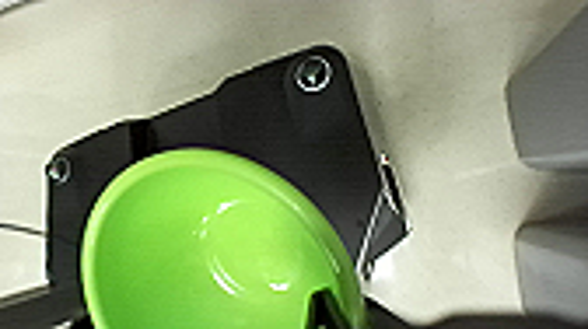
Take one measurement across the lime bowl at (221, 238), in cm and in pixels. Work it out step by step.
Actual size ~ 11.4 cm
Endpoints: (85, 238), (337, 238)
Size in pixels = 337 - 85 = 252 px
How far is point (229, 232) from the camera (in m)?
0.166
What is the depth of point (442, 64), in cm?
69.1
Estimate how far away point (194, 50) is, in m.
0.882
